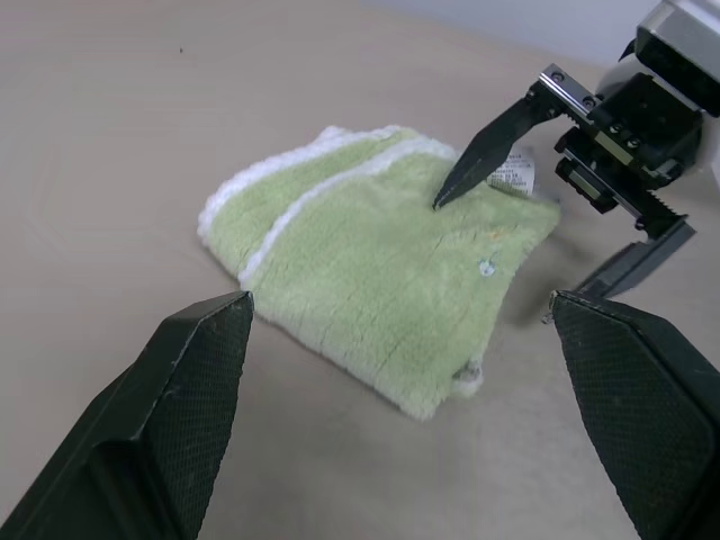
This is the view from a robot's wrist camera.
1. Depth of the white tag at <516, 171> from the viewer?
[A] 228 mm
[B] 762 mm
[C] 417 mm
[A]
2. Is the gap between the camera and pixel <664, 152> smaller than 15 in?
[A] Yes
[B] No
[A]
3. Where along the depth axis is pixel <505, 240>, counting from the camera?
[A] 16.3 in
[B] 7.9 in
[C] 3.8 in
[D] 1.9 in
[B]
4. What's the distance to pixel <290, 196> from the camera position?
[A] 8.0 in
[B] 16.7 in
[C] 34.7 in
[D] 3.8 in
[A]
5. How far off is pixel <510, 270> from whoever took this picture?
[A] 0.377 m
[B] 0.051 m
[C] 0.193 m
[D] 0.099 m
[C]
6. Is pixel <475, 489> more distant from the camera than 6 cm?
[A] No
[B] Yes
[B]
